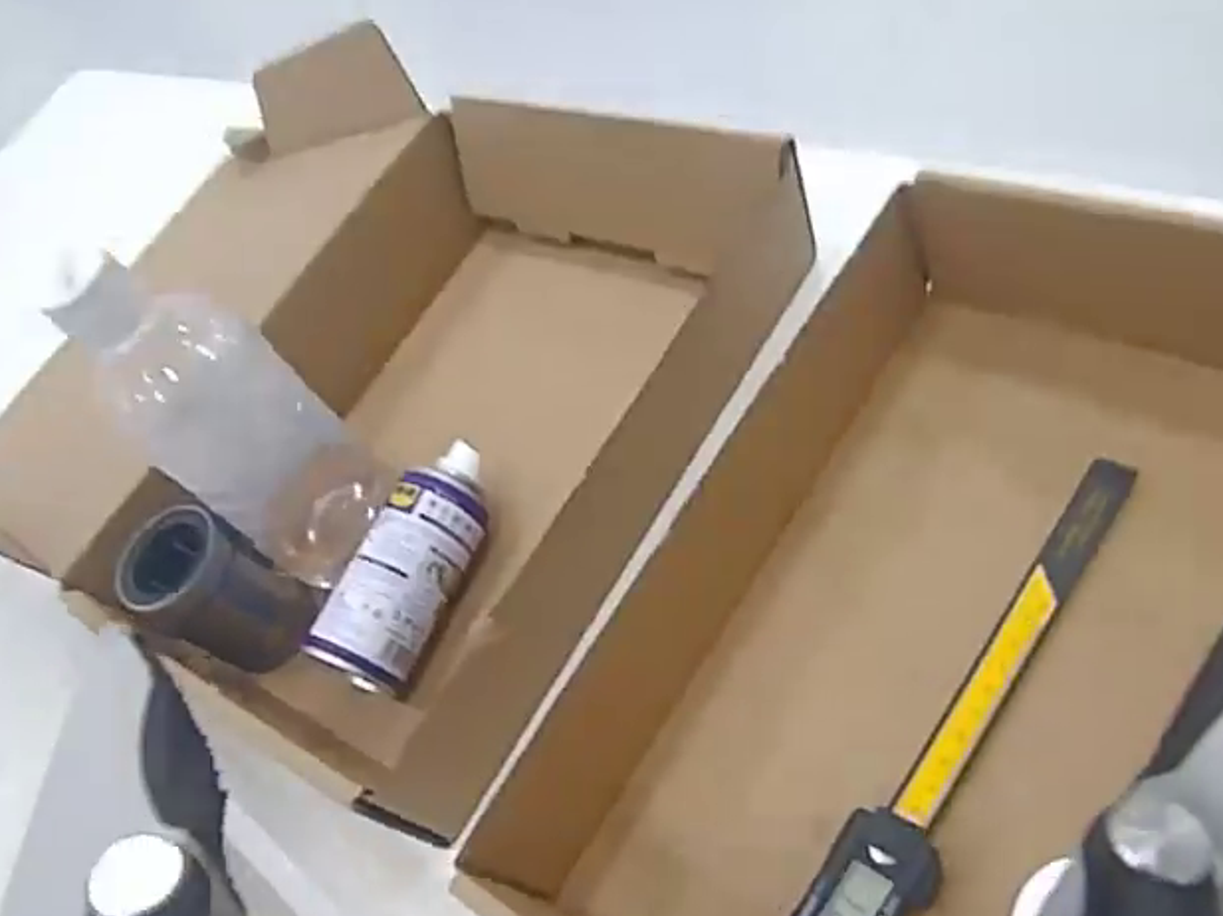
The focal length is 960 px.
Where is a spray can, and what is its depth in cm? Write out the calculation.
Location: (403, 577)
Edges: (349, 675), (471, 448)
Size in the image = √((471 - 349)² + (675 - 448)²) = 258 px
Physical size ≈ 11.3 cm
Depth = focal length · physical size / size in the image = 960 · 11.3 / 258 = 42.0 cm
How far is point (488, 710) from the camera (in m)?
0.360
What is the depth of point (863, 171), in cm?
47.5
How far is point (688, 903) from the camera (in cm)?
33.4
